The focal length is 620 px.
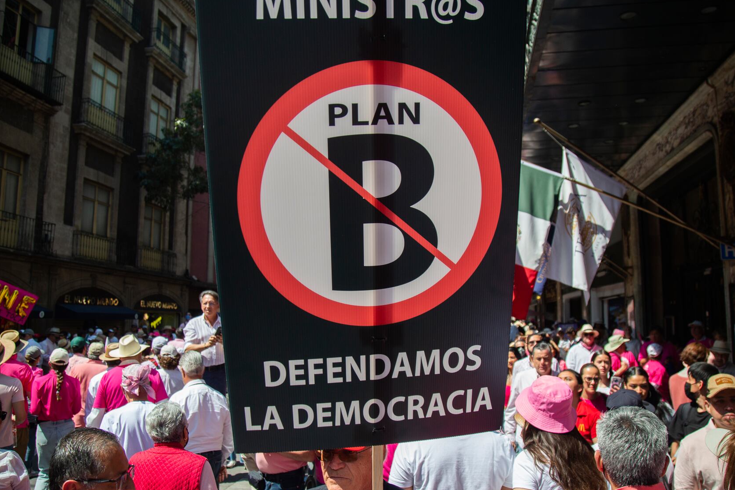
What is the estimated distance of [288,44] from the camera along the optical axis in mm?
1687

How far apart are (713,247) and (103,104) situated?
21173mm

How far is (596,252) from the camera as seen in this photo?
28.6ft

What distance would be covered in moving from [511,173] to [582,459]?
1942mm

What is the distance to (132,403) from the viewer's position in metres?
4.92

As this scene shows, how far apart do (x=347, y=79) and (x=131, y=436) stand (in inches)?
157

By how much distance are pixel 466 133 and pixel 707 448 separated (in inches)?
108

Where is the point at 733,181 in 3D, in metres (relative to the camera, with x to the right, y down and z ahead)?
(5.67, -0.98, 9.65)

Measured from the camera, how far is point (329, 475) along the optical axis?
7.25ft

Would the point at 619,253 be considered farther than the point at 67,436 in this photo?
Yes

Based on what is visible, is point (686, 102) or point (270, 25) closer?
point (270, 25)

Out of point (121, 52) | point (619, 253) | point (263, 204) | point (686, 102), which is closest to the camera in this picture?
point (263, 204)

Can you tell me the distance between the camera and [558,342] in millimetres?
14212

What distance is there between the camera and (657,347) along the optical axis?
9.43 m

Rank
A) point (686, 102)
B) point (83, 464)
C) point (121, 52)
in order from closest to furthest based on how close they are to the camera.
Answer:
point (83, 464) → point (686, 102) → point (121, 52)

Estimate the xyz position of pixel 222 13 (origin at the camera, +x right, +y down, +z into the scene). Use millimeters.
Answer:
(-386, -617, 1641)

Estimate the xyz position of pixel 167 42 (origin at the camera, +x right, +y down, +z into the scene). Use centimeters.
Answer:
(-910, -923, 2804)

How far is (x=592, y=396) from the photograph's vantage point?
218 inches

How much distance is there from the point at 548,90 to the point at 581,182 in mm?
2451

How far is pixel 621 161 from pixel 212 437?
13.6 m

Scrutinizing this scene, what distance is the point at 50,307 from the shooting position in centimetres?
2000

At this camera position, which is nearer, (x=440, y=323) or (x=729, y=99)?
(x=440, y=323)

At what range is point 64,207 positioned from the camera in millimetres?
21375
